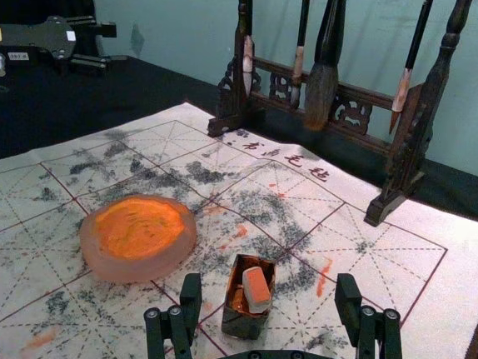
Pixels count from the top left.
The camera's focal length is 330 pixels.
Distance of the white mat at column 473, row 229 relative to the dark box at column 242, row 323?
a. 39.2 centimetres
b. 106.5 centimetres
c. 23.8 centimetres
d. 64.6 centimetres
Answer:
c
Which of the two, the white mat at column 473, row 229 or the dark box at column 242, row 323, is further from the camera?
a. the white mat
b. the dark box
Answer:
a
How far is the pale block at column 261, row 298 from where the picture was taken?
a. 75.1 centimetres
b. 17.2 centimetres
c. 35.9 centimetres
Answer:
b
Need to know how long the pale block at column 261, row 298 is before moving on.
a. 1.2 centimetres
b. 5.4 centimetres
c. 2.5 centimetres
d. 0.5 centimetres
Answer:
c
